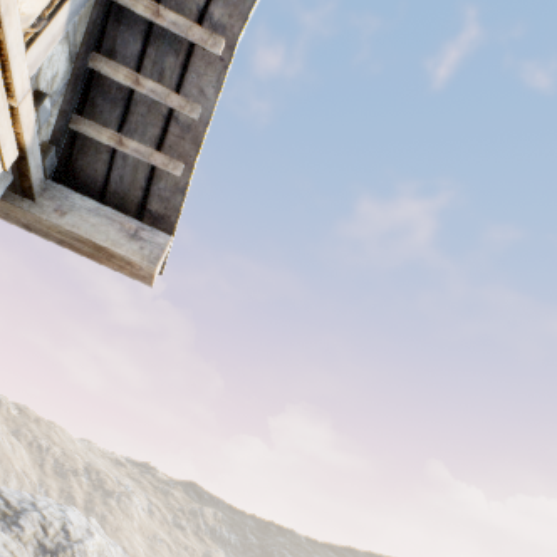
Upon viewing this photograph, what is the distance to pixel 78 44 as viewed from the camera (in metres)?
2.97

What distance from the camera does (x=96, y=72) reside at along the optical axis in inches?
123

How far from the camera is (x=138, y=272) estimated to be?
319cm

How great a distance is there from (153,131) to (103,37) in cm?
55

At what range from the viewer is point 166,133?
320 cm

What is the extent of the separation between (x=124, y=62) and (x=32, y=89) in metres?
0.63

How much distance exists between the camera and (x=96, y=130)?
3.15 meters

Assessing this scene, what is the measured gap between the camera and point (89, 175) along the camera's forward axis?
3.24 m

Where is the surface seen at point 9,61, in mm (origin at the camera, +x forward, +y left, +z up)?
(2208, 1103, 865)

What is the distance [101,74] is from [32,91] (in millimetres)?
553

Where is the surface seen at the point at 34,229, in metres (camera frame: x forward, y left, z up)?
(3.16, 1.47, 0.28)

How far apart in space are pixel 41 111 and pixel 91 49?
0.57m

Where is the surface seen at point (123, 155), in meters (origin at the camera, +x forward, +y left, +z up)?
(3.22, 0.94, 0.71)

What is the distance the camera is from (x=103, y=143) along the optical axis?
10.5 ft

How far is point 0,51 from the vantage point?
2.16 metres

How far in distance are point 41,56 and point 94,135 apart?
0.69 m

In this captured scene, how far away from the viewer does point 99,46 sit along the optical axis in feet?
10.1
